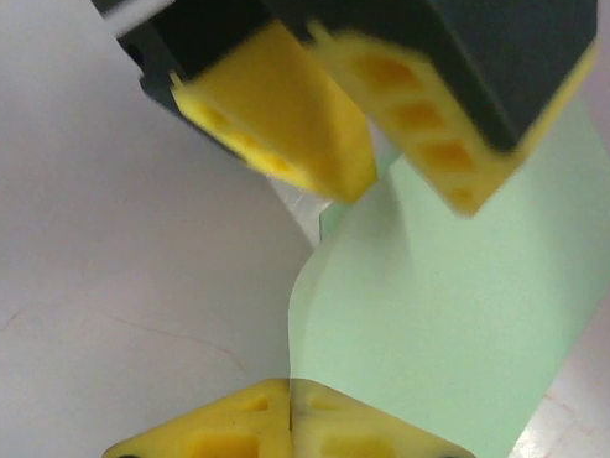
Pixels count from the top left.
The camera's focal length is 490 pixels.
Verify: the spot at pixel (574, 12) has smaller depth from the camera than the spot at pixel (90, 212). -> yep
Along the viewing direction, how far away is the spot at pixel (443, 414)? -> 156 mm
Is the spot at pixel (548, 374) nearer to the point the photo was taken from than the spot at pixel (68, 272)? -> nope
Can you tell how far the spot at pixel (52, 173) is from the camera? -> 159 mm
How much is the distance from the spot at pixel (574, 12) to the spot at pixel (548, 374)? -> 132 mm
